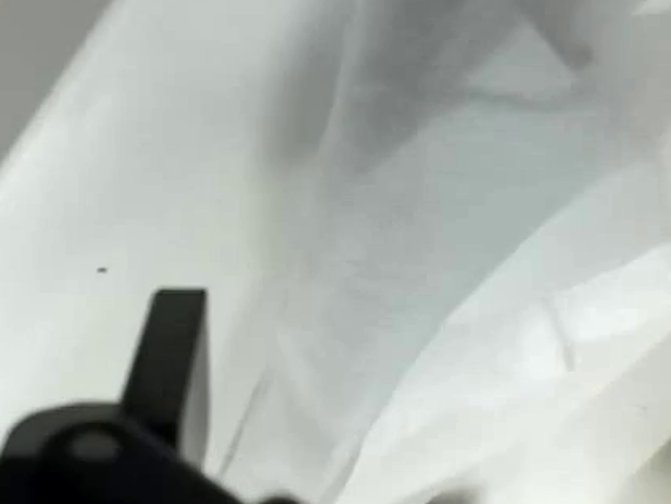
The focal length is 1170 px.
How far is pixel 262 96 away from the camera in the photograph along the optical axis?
194 millimetres

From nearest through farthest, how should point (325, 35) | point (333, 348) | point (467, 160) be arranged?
point (325, 35)
point (467, 160)
point (333, 348)

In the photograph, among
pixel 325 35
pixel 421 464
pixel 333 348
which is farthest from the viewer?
pixel 421 464

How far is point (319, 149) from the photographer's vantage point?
0.207 meters

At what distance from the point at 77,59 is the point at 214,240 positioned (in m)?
0.049

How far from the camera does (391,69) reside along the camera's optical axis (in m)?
0.198

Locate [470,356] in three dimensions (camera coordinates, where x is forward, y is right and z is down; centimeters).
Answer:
(24.7, 2.8, 2.2)

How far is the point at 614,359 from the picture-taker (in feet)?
0.936

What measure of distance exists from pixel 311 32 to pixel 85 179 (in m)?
0.045

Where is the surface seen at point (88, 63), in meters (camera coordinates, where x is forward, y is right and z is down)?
(0.178, -0.038, -0.029)

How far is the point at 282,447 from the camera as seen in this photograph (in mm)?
261

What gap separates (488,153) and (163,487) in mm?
119

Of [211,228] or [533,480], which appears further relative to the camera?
[533,480]

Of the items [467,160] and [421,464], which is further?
[421,464]

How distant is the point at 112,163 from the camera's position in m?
0.194

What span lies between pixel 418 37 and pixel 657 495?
207 mm

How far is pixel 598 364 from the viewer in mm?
284

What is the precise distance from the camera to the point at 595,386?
0.959ft

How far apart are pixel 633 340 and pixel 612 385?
0.057ft

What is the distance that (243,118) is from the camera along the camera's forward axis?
0.645 ft

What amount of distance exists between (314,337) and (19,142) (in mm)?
77

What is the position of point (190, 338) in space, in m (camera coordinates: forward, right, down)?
(0.141, -0.018, 0.010)
